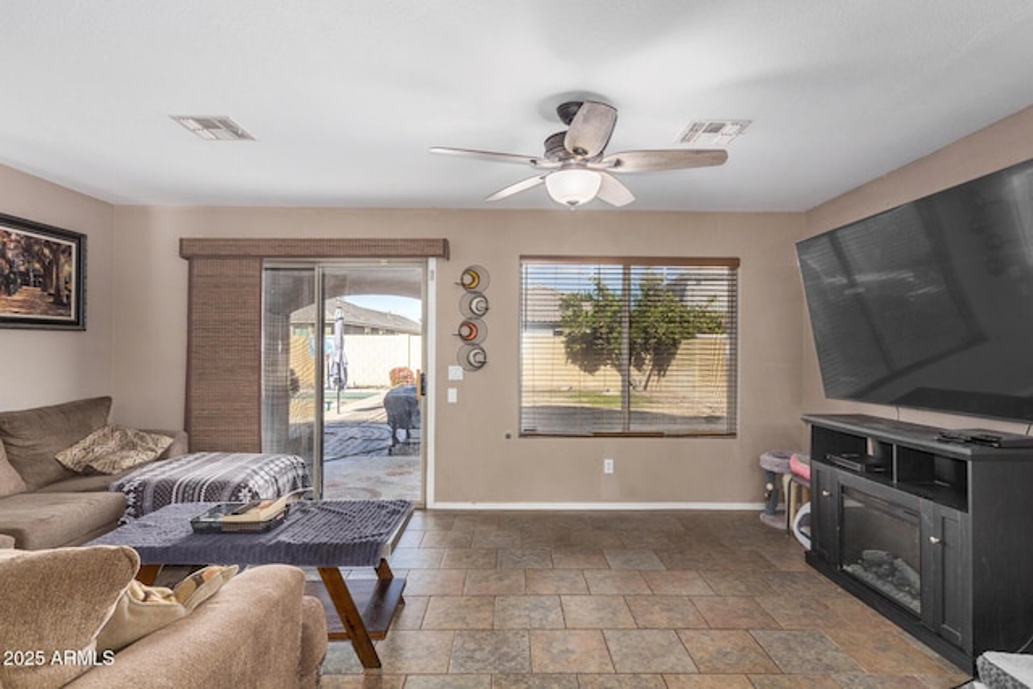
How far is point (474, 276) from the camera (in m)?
4.58
